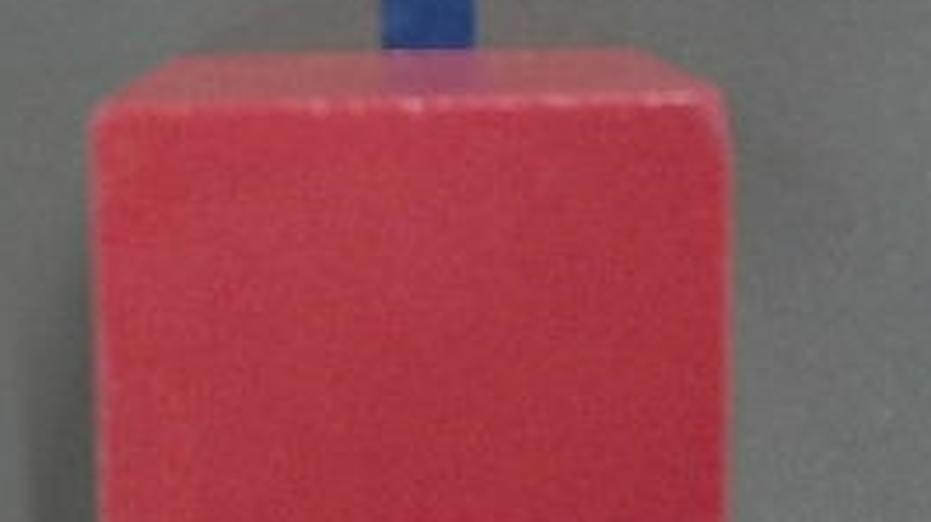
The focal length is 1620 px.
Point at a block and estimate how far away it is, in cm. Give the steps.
Pixel: (411, 292)
Edge pixels: (100, 394), (723, 386)
Size in pixels = √((723 − 100)² + (394 − 386)²) = 623 px
Actual size ≈ 4.7 cm
Depth = focal length × actual size / size in pixels = 1620 × 4.7 / 623 = 12.2 cm
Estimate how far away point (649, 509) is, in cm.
12.4
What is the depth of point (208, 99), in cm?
12.3
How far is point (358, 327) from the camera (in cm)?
12.2
